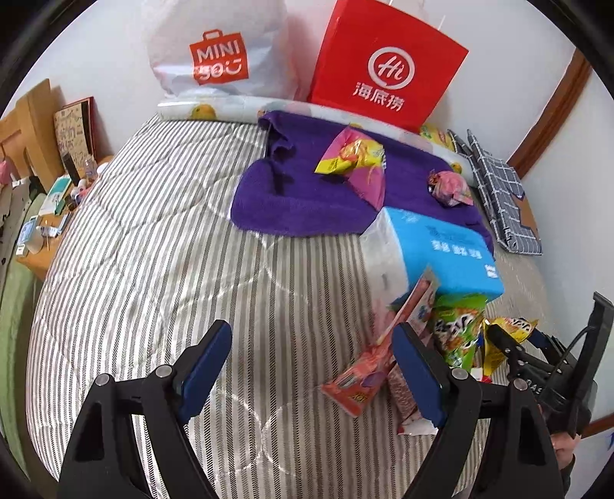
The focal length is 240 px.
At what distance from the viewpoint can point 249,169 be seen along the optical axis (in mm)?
209

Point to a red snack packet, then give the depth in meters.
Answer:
(361, 376), 0.148 meters

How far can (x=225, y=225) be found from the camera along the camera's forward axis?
0.716 feet

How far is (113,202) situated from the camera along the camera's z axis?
0.193 m

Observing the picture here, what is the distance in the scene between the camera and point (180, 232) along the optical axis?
20.1 cm

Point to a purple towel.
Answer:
(299, 200)

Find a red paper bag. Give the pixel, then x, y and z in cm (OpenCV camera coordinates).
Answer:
[388, 65], at (13.0, -33.5, 28.4)

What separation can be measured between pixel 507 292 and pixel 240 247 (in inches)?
15.91

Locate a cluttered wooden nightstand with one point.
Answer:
(42, 230)

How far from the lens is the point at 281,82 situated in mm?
305

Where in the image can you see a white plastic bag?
[219, 58]

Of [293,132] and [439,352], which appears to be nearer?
[439,352]

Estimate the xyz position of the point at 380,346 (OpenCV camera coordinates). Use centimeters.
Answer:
(4.8, 6.0, 15.6)

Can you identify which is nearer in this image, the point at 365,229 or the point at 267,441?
the point at 267,441

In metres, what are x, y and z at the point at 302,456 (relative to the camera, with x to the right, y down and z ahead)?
(-0.007, 0.142, 0.129)

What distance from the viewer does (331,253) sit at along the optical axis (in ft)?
0.765

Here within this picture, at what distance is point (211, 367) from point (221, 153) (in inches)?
11.09

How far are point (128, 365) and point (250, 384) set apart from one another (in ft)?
0.324

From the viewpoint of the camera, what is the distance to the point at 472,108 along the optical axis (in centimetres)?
41.8

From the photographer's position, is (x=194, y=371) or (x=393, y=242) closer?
(x=194, y=371)

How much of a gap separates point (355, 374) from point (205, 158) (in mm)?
296

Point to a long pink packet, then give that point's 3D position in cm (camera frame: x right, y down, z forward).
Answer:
[415,303], at (7.1, 2.9, 15.0)

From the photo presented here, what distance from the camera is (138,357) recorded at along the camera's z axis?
13.2 cm
